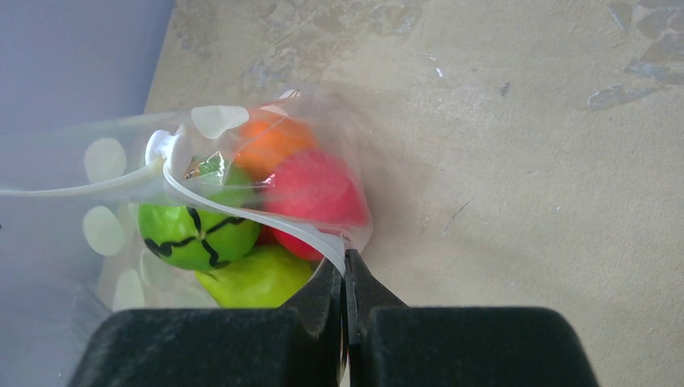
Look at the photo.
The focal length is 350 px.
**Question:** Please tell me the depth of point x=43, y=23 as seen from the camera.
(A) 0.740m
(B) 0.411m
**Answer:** B

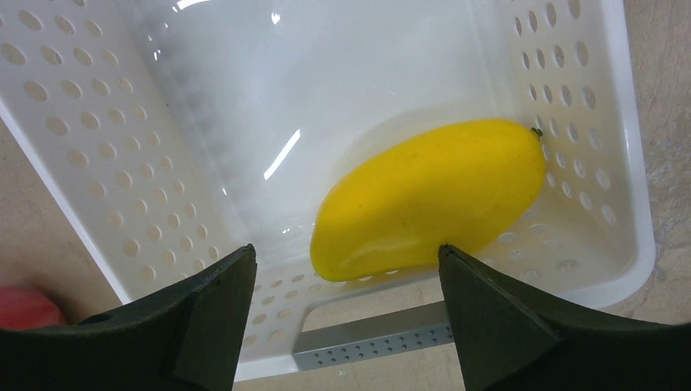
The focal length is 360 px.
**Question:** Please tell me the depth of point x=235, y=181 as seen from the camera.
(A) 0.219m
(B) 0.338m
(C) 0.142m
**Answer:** A

